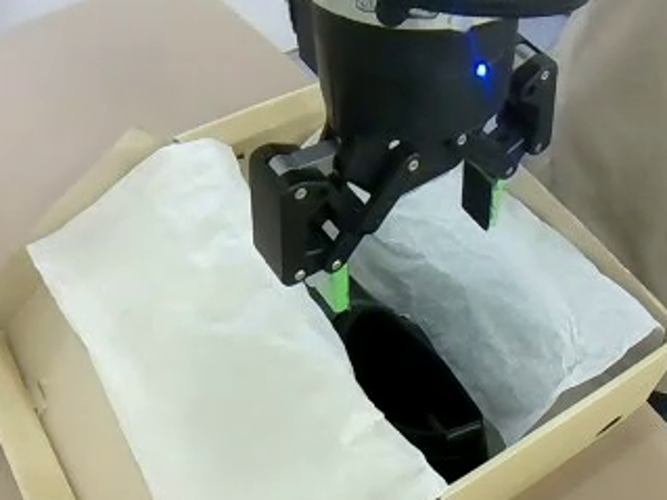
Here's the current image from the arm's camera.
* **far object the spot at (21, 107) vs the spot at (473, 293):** The spot at (21, 107)
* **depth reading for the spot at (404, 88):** 242 millimeters
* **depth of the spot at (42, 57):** 858 millimeters
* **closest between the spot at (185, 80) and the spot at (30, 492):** The spot at (30, 492)
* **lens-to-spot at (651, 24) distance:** 468 millimeters
